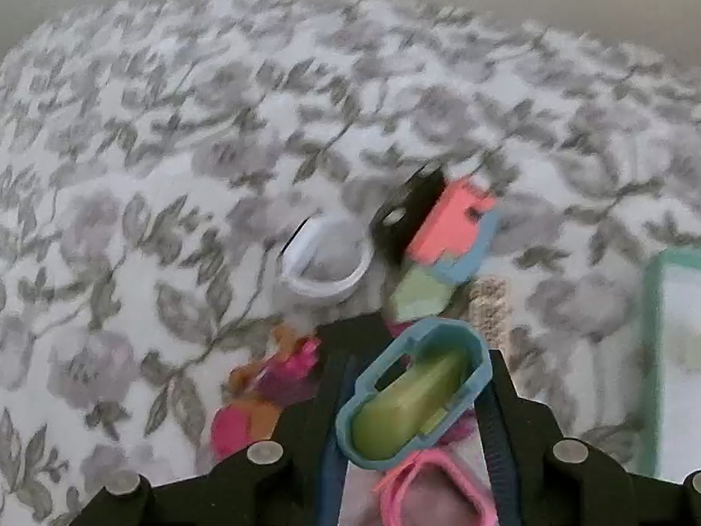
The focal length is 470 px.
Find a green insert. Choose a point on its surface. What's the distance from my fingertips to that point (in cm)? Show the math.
Where the fingertips would meet: at (409, 366), depth: about 13.1 cm
Green insert: at (410, 407), depth: about 9.9 cm
Ahead = object depth - fingertip depth = 9.9 - 13.1 = -3.2 cm
Right of the fingertips: about 0.0 cm
Down from the fingertips: about 0.1 cm
Total distance = sqrt(ahead^2 + right^2 + down^2) = sqrt((-3.2)^2 + 0.0^2 + 0.1^2) = 3.2 cm
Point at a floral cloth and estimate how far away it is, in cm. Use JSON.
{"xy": [44, 310], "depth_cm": 26.6}
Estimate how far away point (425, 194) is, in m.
0.29
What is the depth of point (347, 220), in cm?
29.2
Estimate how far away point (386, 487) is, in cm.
20.6
